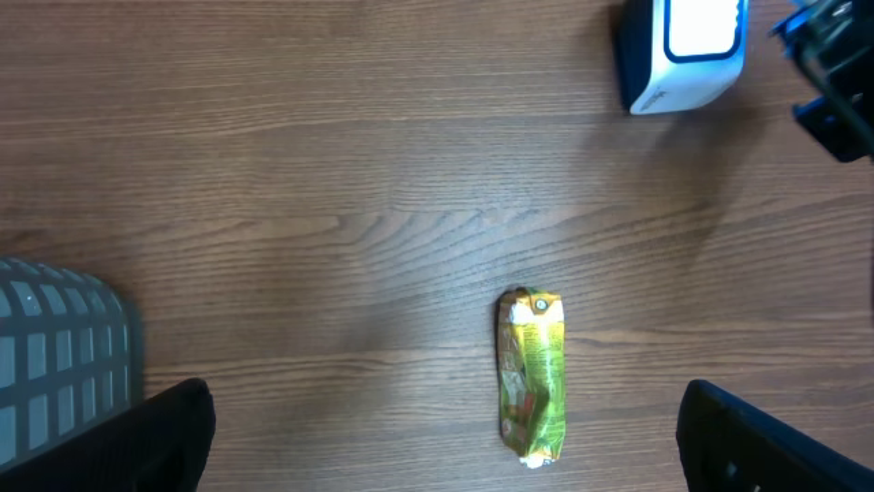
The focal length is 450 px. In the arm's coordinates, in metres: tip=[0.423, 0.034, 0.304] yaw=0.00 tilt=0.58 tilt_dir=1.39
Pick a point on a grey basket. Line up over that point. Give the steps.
Grey basket: at (71, 347)
Spot straight below the gripper: (399, 322)
Gap right in the picture ≈ -0.211 m
Gap up in the picture ≈ -0.011 m
Picture right, in the arm's axes = (cos(yaw), sin(yaw)) = (cos(0.00), sin(0.00)) = (1.000, 0.000)
Picture up, in the arm's axes = (-sin(yaw), cos(yaw)) = (0.000, 1.000)
Move = gap right × picture right + gap up × picture up = -0.211 × (1.000, 0.000) + (-0.011) × (0.000, 1.000) = (-0.211, -0.011) m
Goal = tip + move = (0.423, 0.034) + (-0.211, -0.011) = (0.212, 0.023) m
Length of the move = √((-0.211)² + (-0.011)²) = 0.211 m
Lined up already (within 0.02 m)? 0.211 ≥ 0.02, so no
